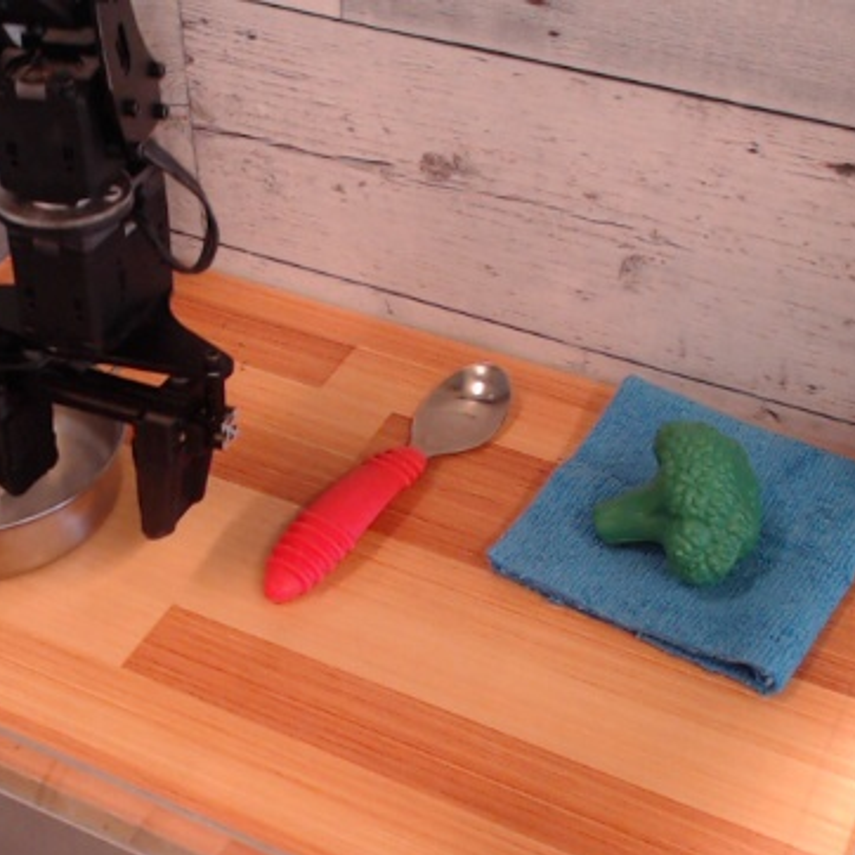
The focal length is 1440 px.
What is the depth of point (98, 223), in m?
0.399
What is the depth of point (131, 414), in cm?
44.4
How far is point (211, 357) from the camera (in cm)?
42.6
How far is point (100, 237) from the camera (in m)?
0.408
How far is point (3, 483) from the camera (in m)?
0.476
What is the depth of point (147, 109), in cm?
40.6
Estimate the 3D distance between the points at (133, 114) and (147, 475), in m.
0.108
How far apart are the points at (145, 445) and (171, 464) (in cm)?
1.0
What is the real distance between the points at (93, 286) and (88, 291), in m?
0.002
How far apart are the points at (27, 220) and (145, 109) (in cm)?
4.7
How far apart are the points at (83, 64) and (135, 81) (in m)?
0.014
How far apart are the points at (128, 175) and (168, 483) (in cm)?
9.2
